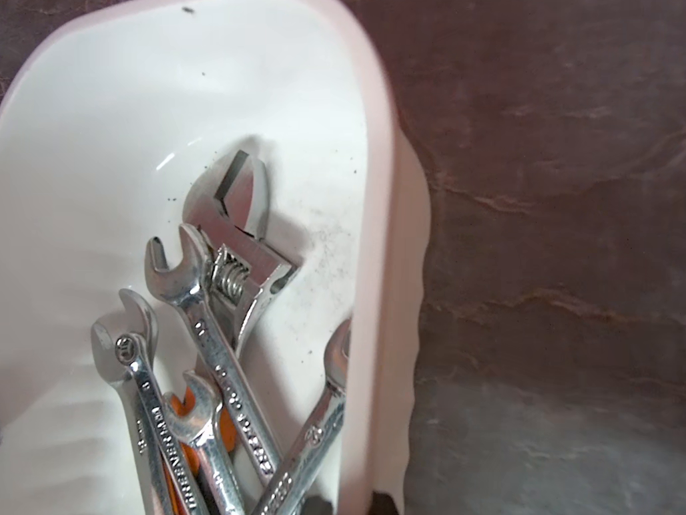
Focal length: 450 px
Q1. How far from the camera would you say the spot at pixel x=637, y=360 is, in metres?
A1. ~0.122 metres

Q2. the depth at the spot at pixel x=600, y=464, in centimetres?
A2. ~12.3 centimetres

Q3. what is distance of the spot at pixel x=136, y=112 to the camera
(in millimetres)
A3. ~184 millimetres

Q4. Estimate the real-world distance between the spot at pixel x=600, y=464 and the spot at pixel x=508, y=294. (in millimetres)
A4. ~50 millimetres

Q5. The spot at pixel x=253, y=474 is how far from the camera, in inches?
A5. ~6.3 inches

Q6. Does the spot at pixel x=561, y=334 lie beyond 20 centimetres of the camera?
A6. no

